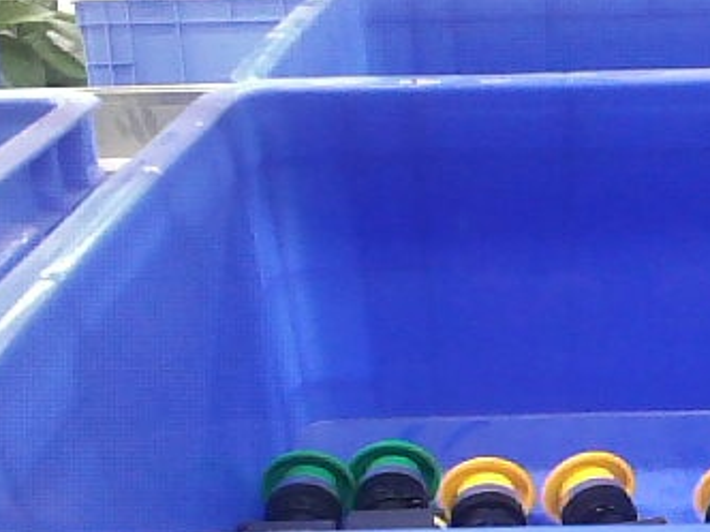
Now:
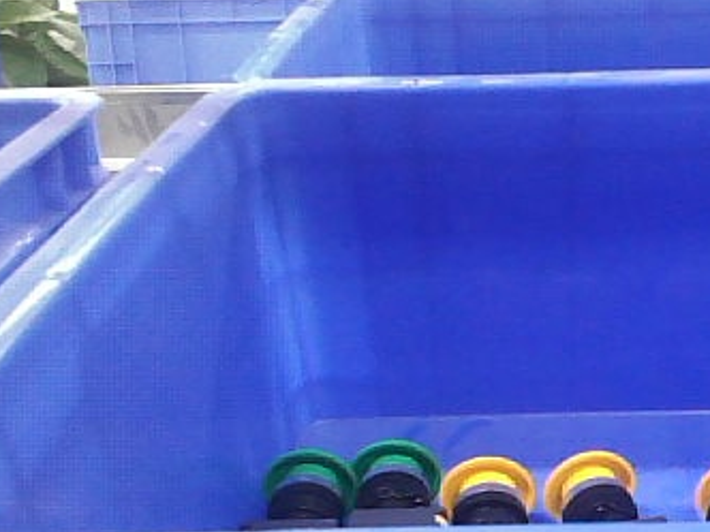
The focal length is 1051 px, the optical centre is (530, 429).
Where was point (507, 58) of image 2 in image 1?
[506, 58]
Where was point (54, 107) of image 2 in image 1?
[50, 107]
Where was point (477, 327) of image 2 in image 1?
[476, 328]
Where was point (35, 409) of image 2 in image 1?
[30, 410]
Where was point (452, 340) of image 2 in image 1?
[450, 341]
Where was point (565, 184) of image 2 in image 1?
[564, 184]
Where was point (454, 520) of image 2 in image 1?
[452, 521]
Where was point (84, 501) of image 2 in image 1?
[80, 502]
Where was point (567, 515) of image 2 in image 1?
[566, 517]
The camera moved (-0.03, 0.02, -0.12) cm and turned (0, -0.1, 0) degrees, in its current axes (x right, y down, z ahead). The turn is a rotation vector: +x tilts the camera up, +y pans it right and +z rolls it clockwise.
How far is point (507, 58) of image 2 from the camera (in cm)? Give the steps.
Same point in image 1: (506, 58)
Lens distortion: small
With the camera's turn undone = (506, 58) rotated by (0, 0.1, 0) degrees = (508, 58)
Parallax in x = 508 - 507 = 1 px, too small to triangulate
Depth ≈ 72.6 cm
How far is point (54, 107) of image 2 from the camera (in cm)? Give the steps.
Same point in image 1: (50, 107)
Lens distortion: small
With the camera's turn undone = (50, 107) rotated by (0, 0.1, 0) degrees = (52, 107)
Parallax in x = 52 - 54 = -2 px, too small to triangulate
Depth ≈ 42.6 cm
